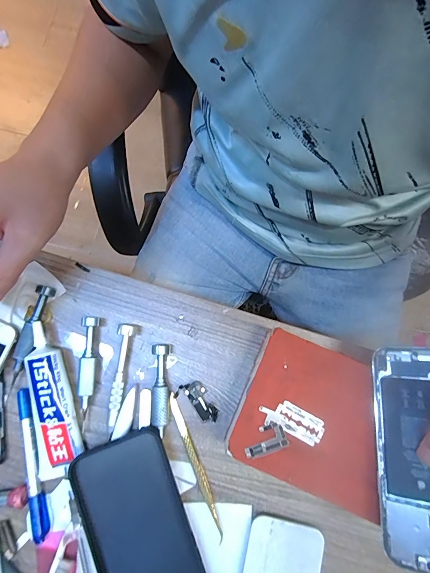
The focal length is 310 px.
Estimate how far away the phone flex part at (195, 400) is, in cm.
30.0
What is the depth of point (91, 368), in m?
0.29
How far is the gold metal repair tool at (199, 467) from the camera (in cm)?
29.2
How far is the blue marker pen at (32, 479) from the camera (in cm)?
28.8
